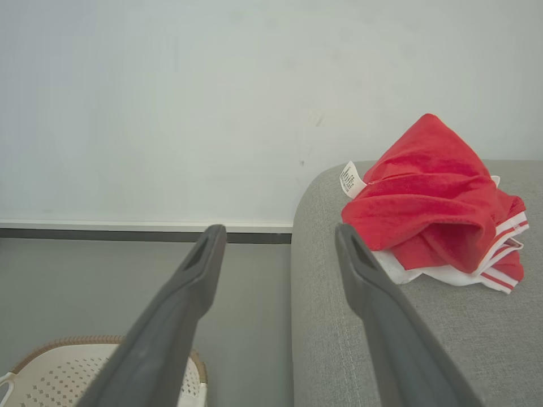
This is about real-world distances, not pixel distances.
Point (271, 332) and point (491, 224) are 18.5 in apart.
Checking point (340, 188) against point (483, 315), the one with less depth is point (483, 315).
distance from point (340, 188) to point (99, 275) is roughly 24.8 in
